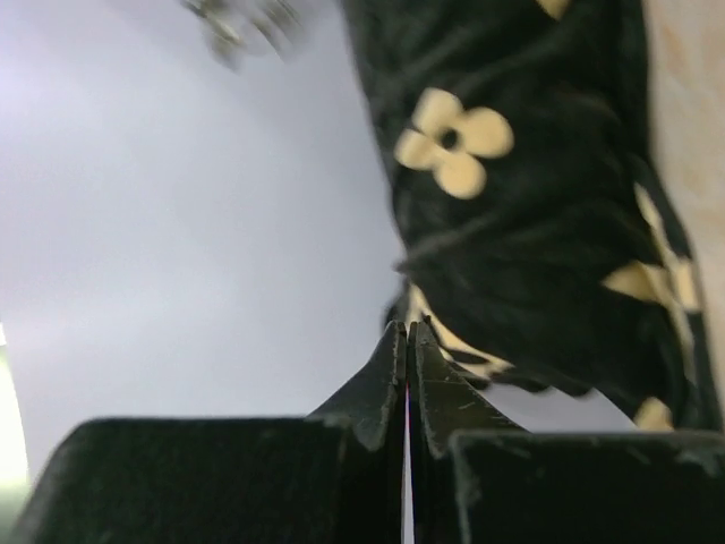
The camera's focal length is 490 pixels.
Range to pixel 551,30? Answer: That's 38.3 cm.
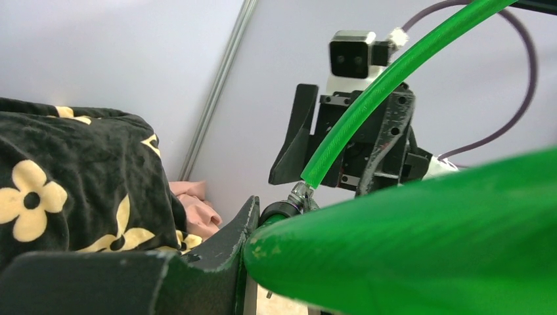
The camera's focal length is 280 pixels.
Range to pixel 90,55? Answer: That's 63.6 cm.
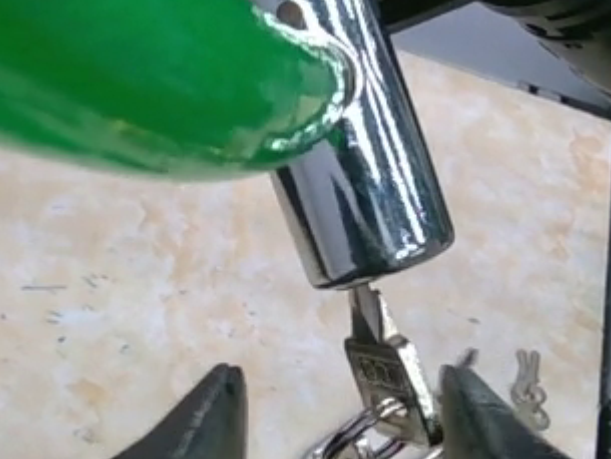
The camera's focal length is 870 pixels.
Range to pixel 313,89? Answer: That's 8.4 cm.
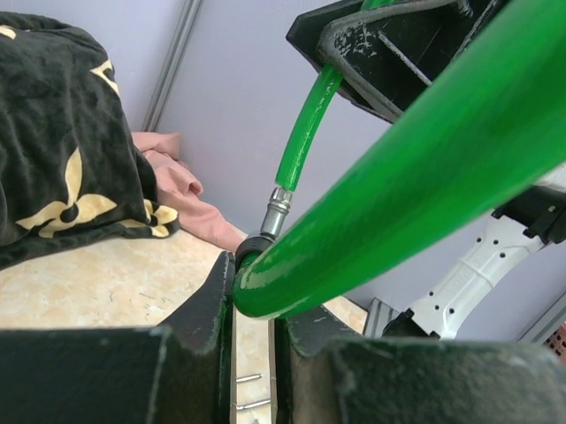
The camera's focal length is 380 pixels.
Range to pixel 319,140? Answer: That's 89.2 cm.
